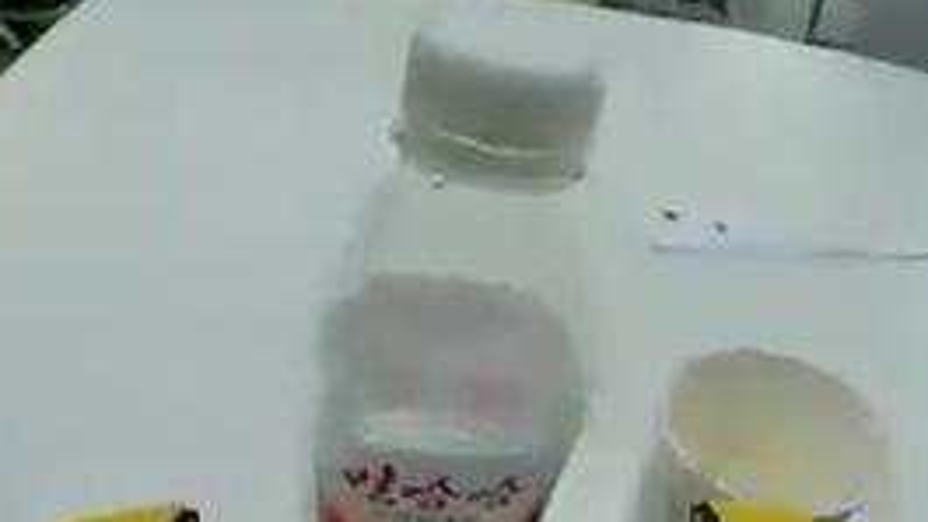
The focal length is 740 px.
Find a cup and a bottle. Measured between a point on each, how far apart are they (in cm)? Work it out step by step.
Cup: at (758, 429), depth ≈ 18.3 cm
Bottle: at (456, 387), depth ≈ 12.2 cm
Gap in the image plane ≈ 9.0 cm
Depth gap = 18.3 - 12.2 = 6.1 cm
Straight-line distance = sqrt(gap in the image plane^2 + depth gap^2) = sqrt(9.0^2 + 6.1^2) = 10.9 cm
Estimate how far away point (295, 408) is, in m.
0.275
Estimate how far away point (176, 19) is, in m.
0.677
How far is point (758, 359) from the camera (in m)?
0.209
